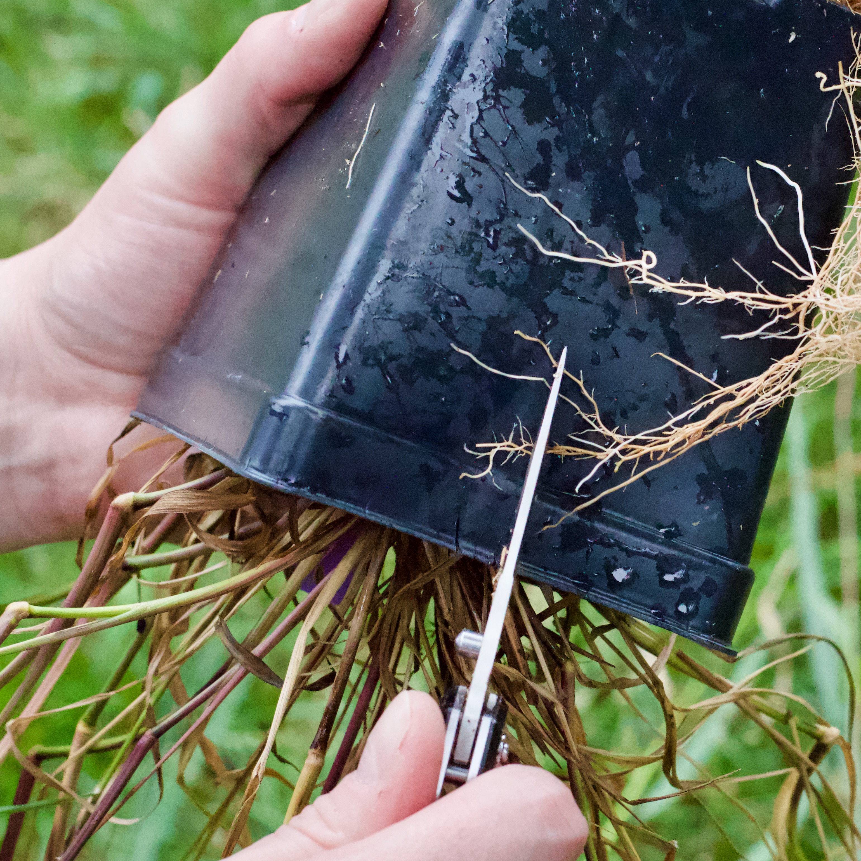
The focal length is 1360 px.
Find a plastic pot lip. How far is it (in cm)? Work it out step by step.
Position in the image: (445, 543)
Endpoints: (132, 412), (733, 644)
Span in the image = √((733 − 132)² + (644 − 412)²) = 644 px
Real span ≈ 14.5 cm
Distance from the camera = focal length × real span ÷ span in the image = 1360 × 14.5 ÷ 644 = 30.6 cm
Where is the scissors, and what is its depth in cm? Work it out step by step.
Position in the image: (482, 646)
Endpoints: (455, 787), (566, 350)
Span in the image = √((566 − 455)² + (787 − 350)²) = 451 px
Real span ≈ 10.0 cm
Distance from the camera = focal length × real span ÷ span in the image = 1360 × 10.0 ÷ 451 = 30.2 cm
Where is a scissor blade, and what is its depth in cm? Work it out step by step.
Position in the image: (507, 575)
Endpoints: (460, 760), (564, 350)
Span in the image = √((564 − 460)² + (760 − 350)²) = 423 px
Real span ≈ 9.1 cm
Distance from the camera = focal length × real span ÷ span in the image = 1360 × 9.1 ÷ 423 = 29.3 cm
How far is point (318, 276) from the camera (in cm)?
29.6
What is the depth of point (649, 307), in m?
0.302
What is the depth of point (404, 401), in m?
0.293
